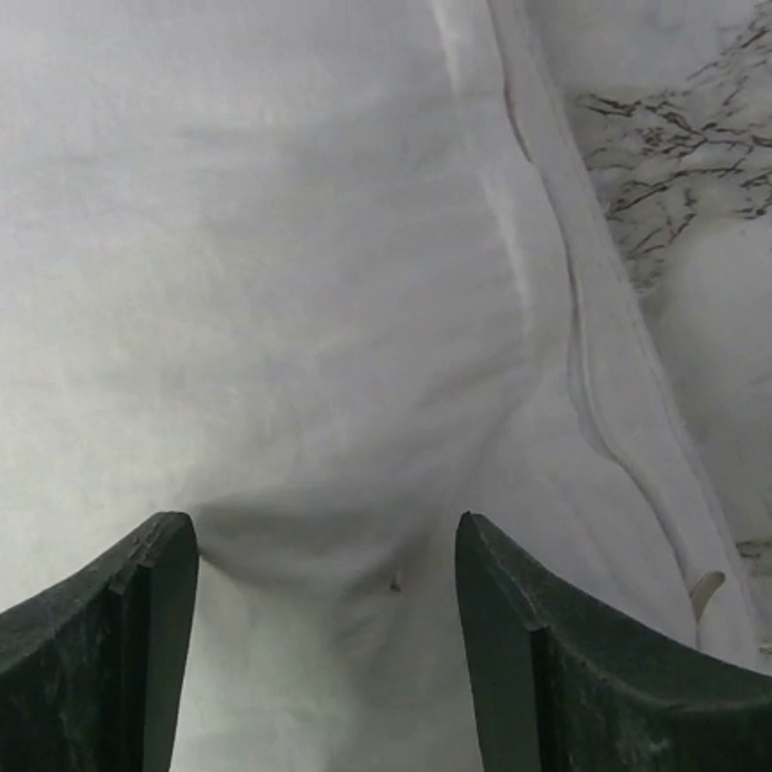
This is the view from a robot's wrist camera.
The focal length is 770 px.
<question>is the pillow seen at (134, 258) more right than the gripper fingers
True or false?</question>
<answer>false</answer>
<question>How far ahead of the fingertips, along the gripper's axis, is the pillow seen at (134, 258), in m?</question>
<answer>approximately 0.057 metres</answer>
